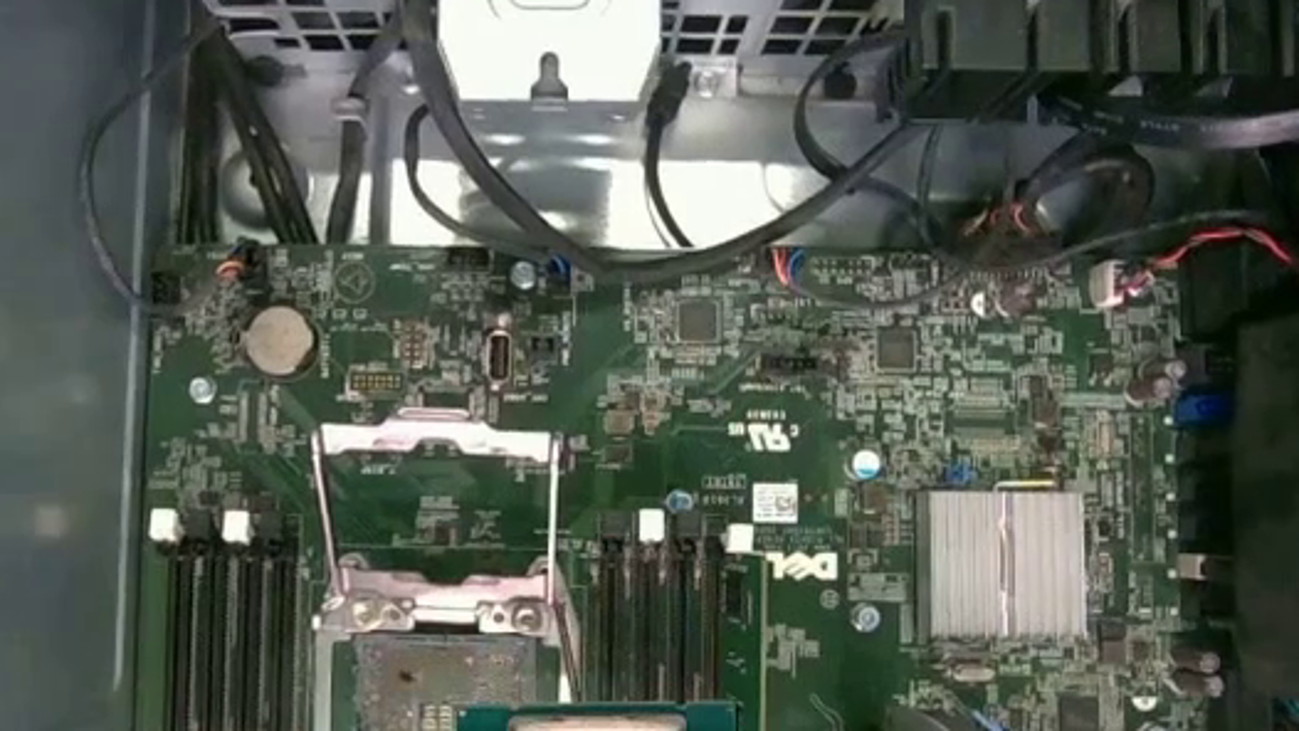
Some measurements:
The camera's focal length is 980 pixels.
**If the camera had to face the silver heatsink squarely, which way would it rotate, left or right? Return JSON.**
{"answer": "right"}

**If the photo were rotated 360 degrees, which side would the silver heatsink end up on, left or right? Return JSON.**
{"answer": "right"}

